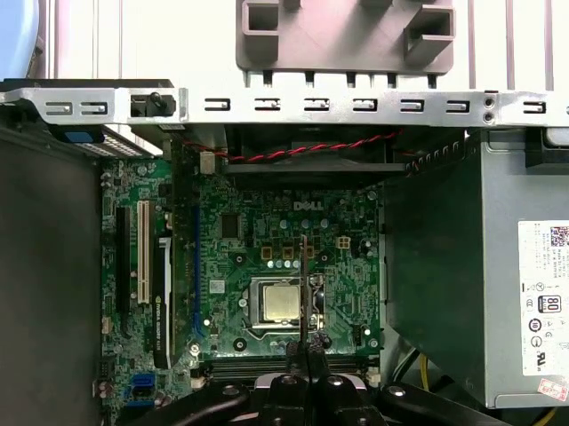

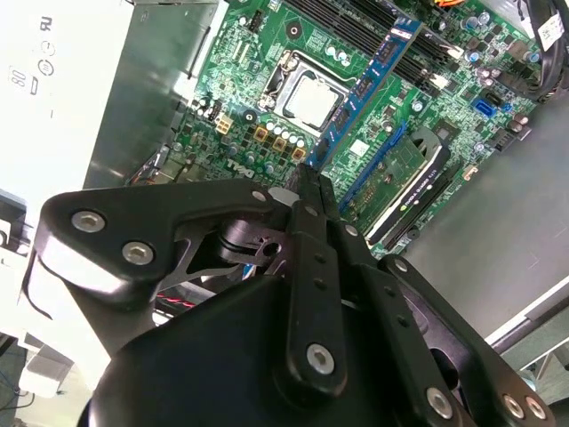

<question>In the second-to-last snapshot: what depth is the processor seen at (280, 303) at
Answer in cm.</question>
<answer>30.6 cm.</answer>
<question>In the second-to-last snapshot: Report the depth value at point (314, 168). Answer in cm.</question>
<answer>17.0 cm.</answer>
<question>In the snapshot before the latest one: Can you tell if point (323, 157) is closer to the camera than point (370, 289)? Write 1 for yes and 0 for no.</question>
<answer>1</answer>
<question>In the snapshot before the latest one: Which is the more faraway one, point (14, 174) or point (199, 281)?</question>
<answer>Point (199, 281).</answer>
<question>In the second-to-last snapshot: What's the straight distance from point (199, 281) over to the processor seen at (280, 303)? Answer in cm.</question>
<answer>7.2 cm.</answer>
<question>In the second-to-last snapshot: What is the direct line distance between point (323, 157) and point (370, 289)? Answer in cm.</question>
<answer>18.3 cm.</answer>
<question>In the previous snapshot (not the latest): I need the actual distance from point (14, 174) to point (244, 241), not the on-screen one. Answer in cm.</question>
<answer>17.0 cm.</answer>
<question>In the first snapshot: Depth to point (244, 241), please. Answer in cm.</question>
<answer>31.1 cm.</answer>
